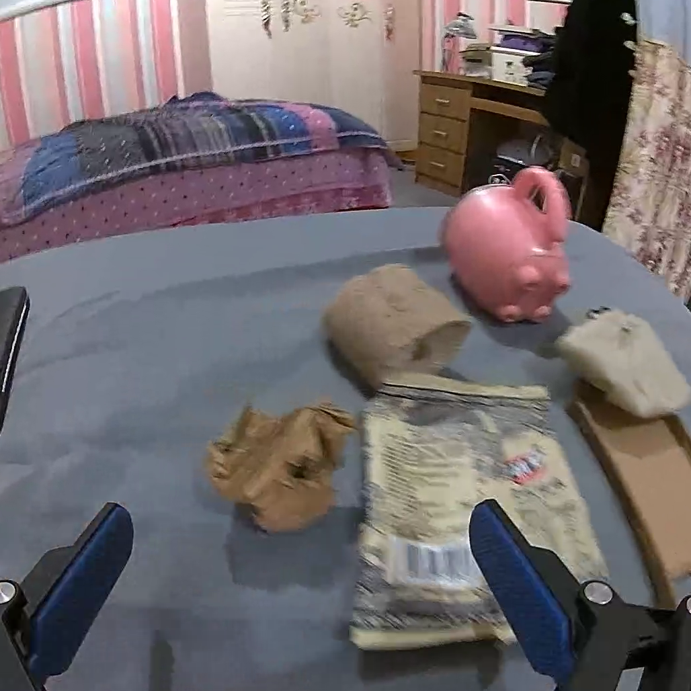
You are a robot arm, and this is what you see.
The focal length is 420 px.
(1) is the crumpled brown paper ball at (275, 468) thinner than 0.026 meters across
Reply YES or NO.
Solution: NO
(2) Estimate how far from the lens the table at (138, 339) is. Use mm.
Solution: Its depth is about 232 millimeters.
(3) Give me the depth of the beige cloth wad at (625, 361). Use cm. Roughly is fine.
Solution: Looks like 16 centimeters.
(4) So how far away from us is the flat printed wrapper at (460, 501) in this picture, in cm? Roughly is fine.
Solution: I'd estimate 15 centimeters.
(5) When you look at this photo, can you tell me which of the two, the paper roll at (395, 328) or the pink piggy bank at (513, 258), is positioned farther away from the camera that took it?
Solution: I'd go with the pink piggy bank.
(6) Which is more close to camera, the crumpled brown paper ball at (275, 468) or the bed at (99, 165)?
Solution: The crumpled brown paper ball, by the look of it.
